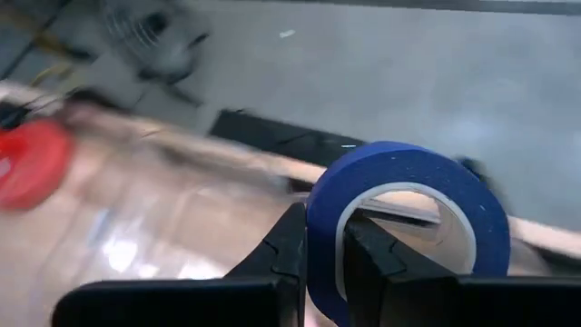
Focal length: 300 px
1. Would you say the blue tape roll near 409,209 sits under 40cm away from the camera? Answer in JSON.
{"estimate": true}
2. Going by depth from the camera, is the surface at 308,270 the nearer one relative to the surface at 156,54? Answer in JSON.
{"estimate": true}
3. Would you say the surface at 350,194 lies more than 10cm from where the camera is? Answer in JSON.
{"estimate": false}
